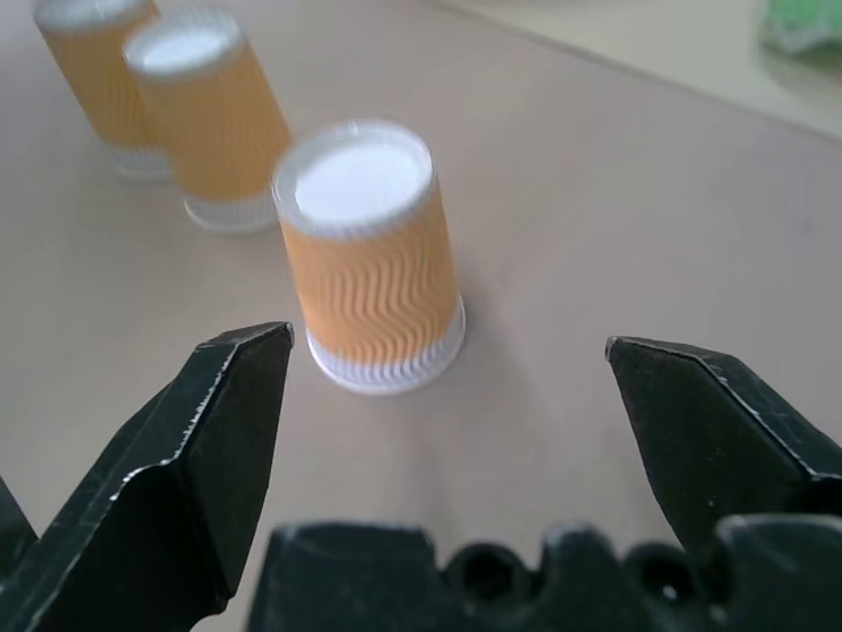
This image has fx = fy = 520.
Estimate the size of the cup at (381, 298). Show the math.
Real span ≈ 10.4 cm
Edge pixels: (341, 125), (403, 392)
Apparent span = √((403 − 341)² + (392 − 125)²) = 274 px
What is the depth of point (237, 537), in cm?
7.0
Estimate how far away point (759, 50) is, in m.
0.33
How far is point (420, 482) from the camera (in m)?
0.19
